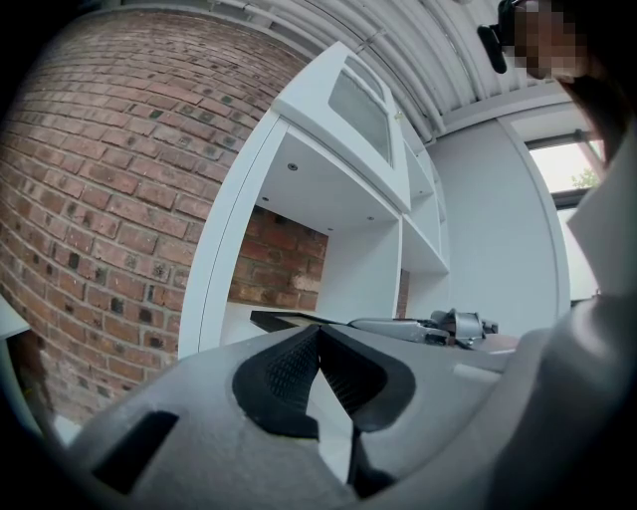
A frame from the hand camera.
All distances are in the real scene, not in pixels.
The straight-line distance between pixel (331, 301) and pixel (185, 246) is 390 mm.
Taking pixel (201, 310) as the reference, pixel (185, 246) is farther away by 207 mm.
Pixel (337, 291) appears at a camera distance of 363 mm.
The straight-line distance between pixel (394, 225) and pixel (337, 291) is 201 mm.
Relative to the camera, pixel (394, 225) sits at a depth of 285 mm.
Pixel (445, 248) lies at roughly 706 mm from the camera.
